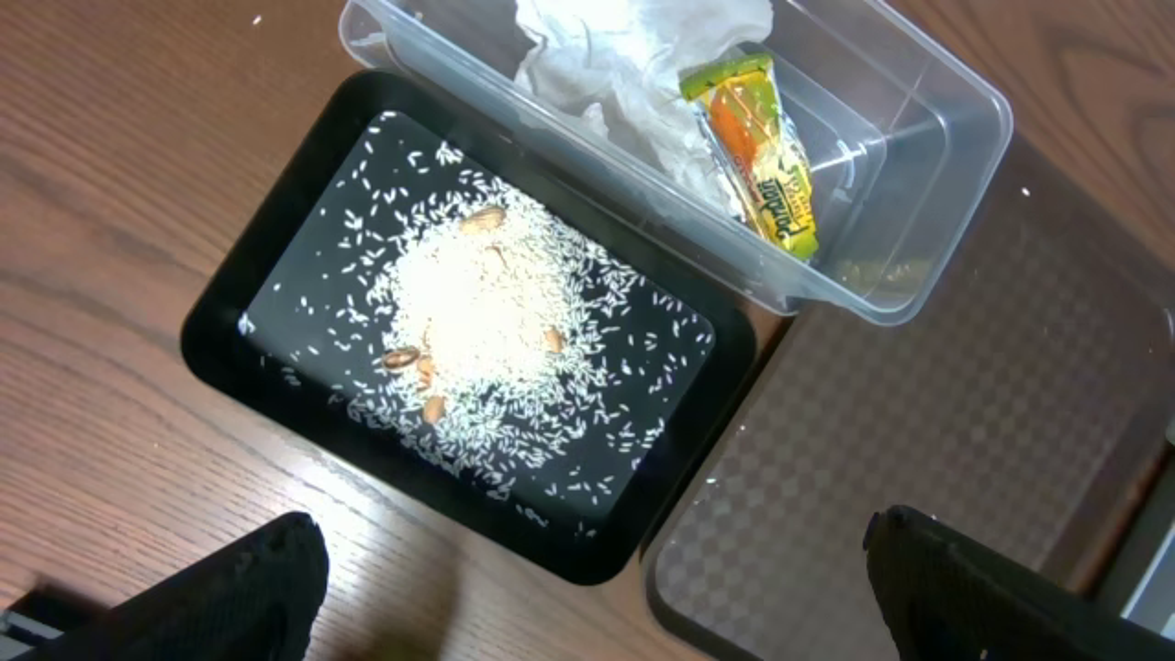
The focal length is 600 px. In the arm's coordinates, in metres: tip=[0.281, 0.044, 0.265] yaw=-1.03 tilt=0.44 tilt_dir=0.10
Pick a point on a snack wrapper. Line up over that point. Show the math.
Snack wrapper: pixel (731, 92)
Where the gripper would land: (500, 361)
Gap right in the image ≈ 0.124 m
Gap up in the image ≈ 0.153 m
Image right, in the arm's axes = (cos(yaw), sin(yaw)) = (cos(-1.03), sin(-1.03)) = (0.515, -0.857)
Image up, in the arm's axes = (-sin(yaw), cos(yaw)) = (0.857, 0.515)
Move = gap right · image right + gap up · image up = 0.124 · (0.515, -0.857) + 0.153 · (0.857, 0.515) = (0.195, -0.027) m
New position = tip + move = (0.281, 0.044) + (0.195, -0.027) = (0.476, 0.017) m
Length of the move = √(0.195² + (-0.027)²) = 0.197 m
Lined up already (within 0.02 m)? 0.197 ≥ 0.02, so no
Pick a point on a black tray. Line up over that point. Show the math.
Black tray: pixel (584, 542)
Where the gripper would land: (500, 361)
Gap right in the image ≈ 0.053 m
Gap up in the image ≈ -0.114 m
Image right, in the arm's axes = (cos(yaw), sin(yaw)) = (cos(-1.03), sin(-1.03)) = (0.515, -0.857)
Image up, in the arm's axes = (-sin(yaw), cos(yaw)) = (0.857, 0.515)
Move = gap right · image right + gap up · image up = 0.053 · (0.515, -0.857) + (-0.114) · (0.857, 0.515) = (-0.070, -0.104) m
New position = tip + move = (0.281, 0.044) + (-0.070, -0.104) = (0.211, -0.060) m
Length of the move = √((-0.070)² + (-0.104)²) = 0.125 m
Lined up already (within 0.02 m)? 0.125 ≥ 0.02, so no
